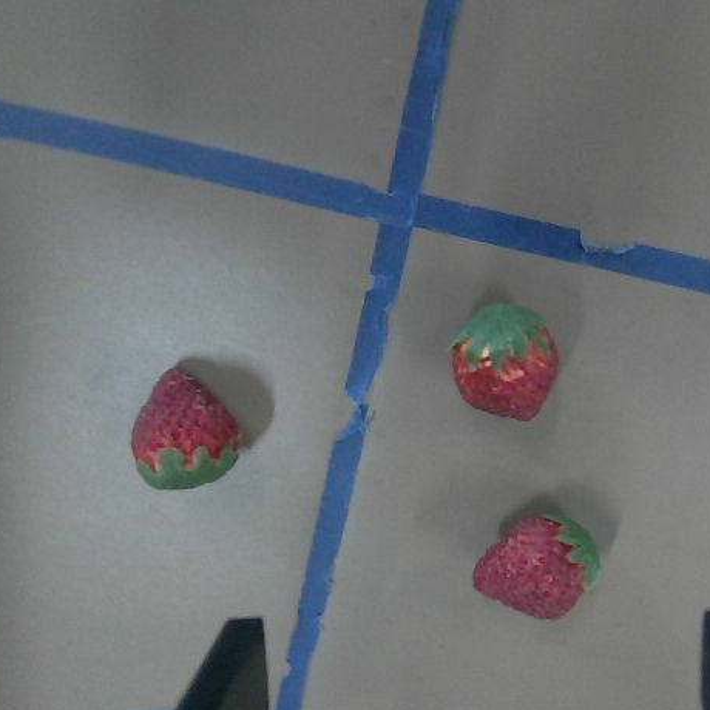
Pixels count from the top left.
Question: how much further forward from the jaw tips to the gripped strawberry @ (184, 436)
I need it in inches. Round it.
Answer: 2 in

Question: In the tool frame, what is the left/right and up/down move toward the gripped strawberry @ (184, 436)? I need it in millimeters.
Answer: left by 82 mm, then up by 35 mm

